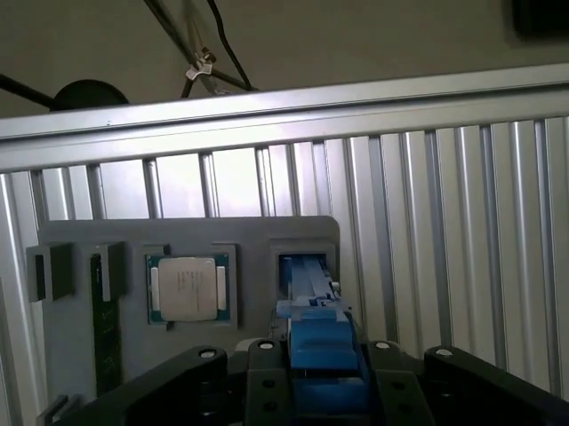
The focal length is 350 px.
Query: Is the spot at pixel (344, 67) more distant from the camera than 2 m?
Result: Nope.
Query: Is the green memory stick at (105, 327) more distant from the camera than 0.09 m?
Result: Yep.
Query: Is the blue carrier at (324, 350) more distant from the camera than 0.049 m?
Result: Yep.
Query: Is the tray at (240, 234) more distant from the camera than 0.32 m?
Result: Nope.
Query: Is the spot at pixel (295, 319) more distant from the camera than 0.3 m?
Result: Nope.
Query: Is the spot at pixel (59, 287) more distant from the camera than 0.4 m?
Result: Nope.
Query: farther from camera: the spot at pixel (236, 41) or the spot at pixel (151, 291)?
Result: The spot at pixel (236, 41).
